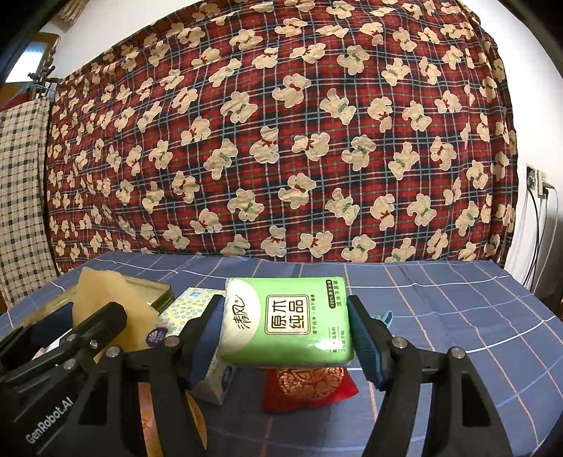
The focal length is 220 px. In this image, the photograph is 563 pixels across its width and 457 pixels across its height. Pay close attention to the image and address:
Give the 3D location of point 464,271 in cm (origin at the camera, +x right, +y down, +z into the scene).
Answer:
(40.6, 6.6, 35.8)

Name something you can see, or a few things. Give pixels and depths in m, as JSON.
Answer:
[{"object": "patterned tissue box", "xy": [187, 313], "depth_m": 0.199}, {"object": "blue checked cloth", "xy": [440, 309], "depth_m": 0.257}, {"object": "green tissue pack", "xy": [287, 320], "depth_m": 0.100}, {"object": "bear-print red plaid curtain", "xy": [282, 141], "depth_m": 0.383}, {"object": "red embroidered pouch", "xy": [310, 387], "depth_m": 0.146}]

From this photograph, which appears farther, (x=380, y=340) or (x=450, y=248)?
(x=450, y=248)

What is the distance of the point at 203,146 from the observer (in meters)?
0.391

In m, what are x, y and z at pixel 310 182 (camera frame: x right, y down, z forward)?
(0.051, -0.116, 0.408)

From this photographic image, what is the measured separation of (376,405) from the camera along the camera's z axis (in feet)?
0.455

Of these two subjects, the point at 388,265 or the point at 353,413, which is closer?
the point at 353,413

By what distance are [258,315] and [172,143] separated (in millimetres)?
451

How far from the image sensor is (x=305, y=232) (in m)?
0.452

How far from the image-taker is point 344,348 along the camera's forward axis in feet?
0.300

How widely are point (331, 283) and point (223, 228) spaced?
0.381m

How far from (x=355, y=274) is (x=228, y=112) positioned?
1.334 feet

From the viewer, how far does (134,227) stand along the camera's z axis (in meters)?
0.491

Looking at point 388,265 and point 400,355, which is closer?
point 400,355

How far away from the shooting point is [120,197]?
454 millimetres

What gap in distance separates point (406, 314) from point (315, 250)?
0.243 meters

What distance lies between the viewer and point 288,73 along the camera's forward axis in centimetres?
32.6

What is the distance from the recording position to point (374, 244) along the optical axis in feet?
1.452
